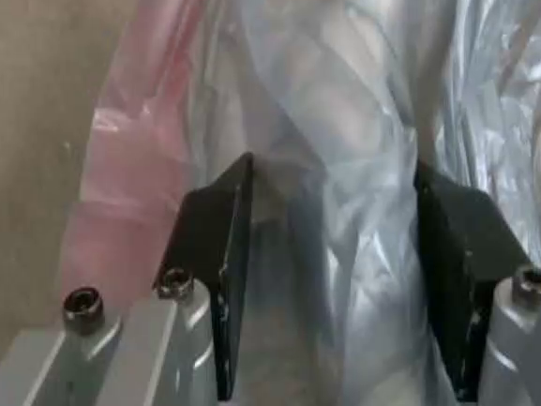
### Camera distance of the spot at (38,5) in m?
About 0.361 meters.

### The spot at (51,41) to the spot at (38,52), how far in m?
approx 0.011 meters

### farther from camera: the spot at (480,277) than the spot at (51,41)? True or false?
False.

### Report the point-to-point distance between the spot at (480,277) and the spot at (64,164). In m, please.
Roughly 0.320 meters.

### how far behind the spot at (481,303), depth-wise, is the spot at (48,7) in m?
Approximately 0.277 meters.

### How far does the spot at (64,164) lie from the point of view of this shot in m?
The depth is 0.340 meters.

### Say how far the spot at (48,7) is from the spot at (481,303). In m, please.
About 0.375 meters apart.

